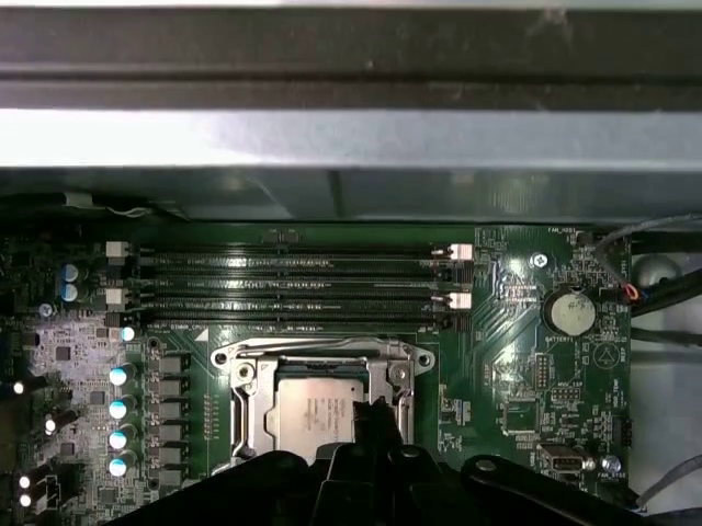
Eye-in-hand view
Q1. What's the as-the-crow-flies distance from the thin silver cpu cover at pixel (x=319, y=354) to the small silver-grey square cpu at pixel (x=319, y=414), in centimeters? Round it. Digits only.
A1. 3

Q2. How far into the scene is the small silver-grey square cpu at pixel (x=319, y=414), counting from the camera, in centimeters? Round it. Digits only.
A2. 19

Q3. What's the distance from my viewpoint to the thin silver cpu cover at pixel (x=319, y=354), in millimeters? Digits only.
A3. 199

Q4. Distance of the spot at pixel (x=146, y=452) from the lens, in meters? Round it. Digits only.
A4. 0.20

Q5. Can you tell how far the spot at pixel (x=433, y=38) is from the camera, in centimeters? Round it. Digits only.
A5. 5

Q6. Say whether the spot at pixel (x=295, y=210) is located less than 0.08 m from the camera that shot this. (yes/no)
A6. no

